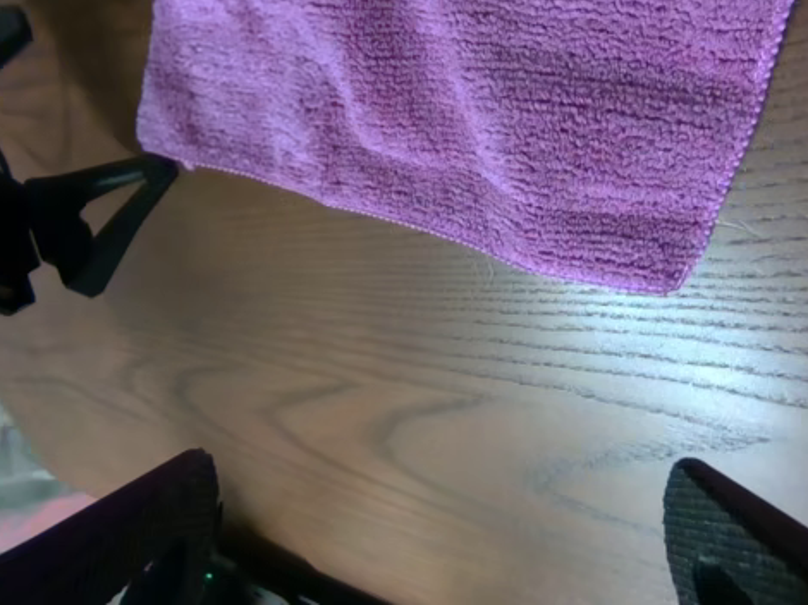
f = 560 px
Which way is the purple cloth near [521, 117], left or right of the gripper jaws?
Right

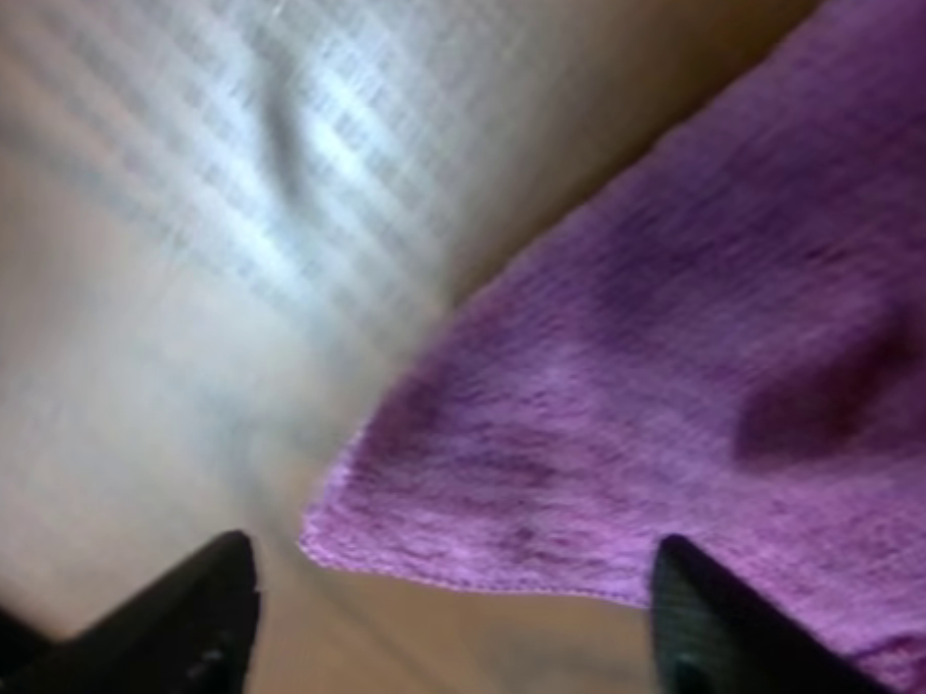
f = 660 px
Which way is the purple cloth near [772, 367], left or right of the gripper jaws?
Right

